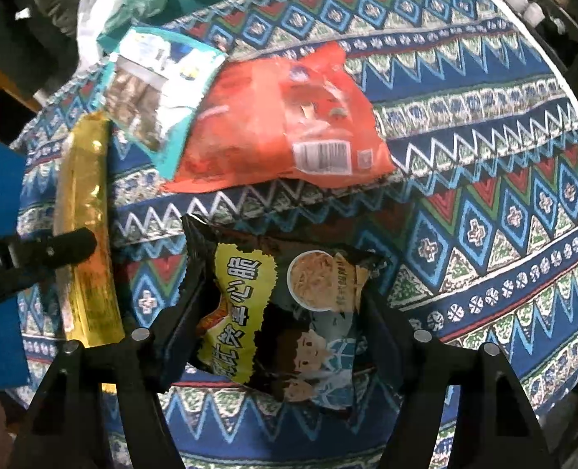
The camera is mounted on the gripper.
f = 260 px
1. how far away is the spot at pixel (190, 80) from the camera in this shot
13.5cm
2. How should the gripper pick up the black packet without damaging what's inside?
Grip it gently, without crushing it.
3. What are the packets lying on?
A patterned blue cloth.
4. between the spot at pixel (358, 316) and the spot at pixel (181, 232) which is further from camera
the spot at pixel (181, 232)
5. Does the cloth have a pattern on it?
Yes, a colourful geometric one.
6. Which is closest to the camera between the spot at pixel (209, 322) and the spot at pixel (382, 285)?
the spot at pixel (209, 322)
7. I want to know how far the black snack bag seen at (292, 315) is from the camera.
9.5cm
